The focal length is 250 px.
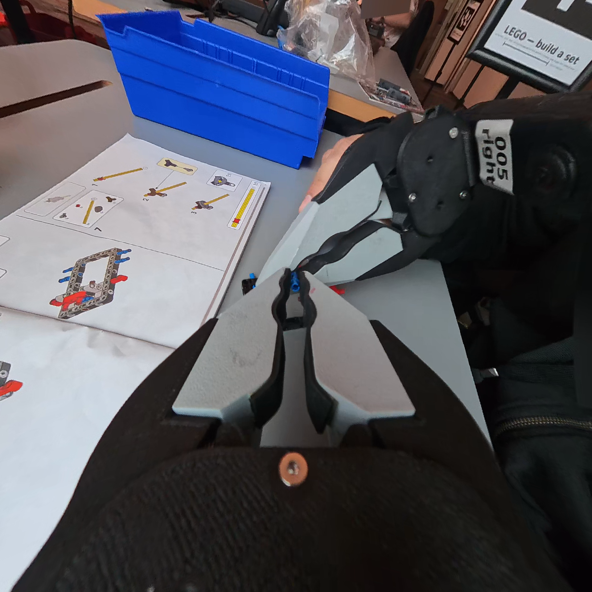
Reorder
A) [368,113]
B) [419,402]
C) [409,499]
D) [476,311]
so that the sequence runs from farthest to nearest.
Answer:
1. [368,113]
2. [476,311]
3. [419,402]
4. [409,499]

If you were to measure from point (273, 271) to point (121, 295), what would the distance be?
127mm

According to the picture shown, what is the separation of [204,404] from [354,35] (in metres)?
0.77

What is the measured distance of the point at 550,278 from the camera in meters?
0.25

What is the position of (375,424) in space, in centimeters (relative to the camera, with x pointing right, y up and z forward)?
(2.0, -3.2, 6.2)

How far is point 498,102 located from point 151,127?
0.42 metres

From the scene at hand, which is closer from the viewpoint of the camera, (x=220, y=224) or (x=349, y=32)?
(x=220, y=224)

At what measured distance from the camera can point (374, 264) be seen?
175mm

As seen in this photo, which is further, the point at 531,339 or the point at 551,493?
the point at 531,339

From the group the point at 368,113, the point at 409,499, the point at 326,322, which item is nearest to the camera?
the point at 409,499

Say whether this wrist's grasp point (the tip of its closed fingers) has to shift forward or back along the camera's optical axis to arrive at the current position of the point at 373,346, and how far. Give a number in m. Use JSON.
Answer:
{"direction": "back", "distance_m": 0.069}

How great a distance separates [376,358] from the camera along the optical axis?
0.261 feet

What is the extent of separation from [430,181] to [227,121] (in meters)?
0.33

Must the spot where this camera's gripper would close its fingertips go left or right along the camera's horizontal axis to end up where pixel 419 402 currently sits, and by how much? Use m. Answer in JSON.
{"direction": "right", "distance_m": 0.033}

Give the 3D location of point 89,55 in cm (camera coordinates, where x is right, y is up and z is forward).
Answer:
(-39.5, 46.0, 47.5)

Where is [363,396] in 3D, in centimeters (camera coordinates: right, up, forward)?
(1.9, -2.8, 6.8)

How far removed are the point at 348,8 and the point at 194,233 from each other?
25.14 inches

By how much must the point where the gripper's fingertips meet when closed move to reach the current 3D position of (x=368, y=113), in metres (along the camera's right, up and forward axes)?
(0.150, 0.364, 0.362)

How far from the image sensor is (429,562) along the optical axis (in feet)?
0.13

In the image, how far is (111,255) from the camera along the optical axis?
0.699 ft

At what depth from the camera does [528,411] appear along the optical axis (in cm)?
21.8

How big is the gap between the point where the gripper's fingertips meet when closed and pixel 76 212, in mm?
228

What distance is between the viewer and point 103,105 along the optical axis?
1.227 ft

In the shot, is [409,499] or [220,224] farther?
[220,224]

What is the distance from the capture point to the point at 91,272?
0.652ft

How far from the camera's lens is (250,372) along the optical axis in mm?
75
